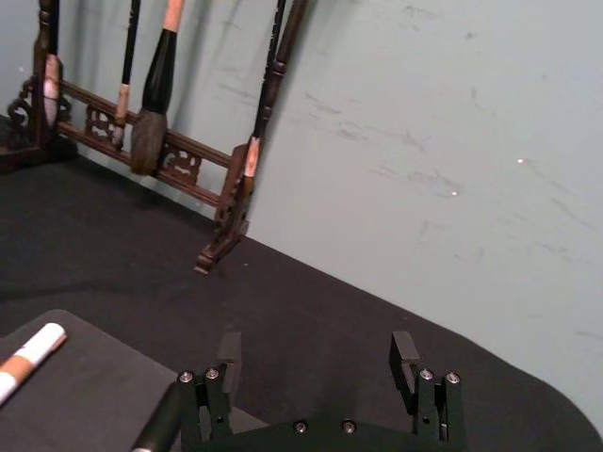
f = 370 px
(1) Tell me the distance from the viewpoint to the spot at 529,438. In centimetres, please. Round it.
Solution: It's roughly 32 cm from the lens.
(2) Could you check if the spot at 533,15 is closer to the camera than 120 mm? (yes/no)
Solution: No.
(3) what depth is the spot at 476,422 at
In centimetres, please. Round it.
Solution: The spot at 476,422 sits about 31 cm away.
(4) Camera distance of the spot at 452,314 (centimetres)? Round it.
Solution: 41 cm.
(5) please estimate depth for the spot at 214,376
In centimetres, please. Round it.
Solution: Approximately 14 cm.
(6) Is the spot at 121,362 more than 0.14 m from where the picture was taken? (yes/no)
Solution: Yes.
